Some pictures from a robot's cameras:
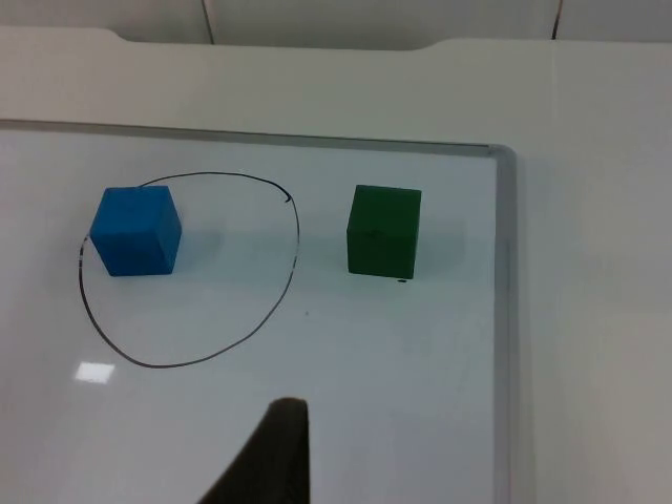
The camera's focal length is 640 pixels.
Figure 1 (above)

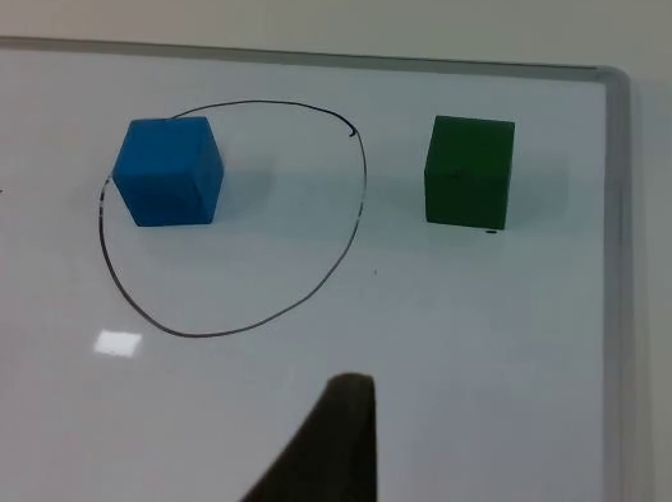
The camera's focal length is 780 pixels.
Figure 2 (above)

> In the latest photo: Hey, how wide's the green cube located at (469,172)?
It's about 0.050 m across.
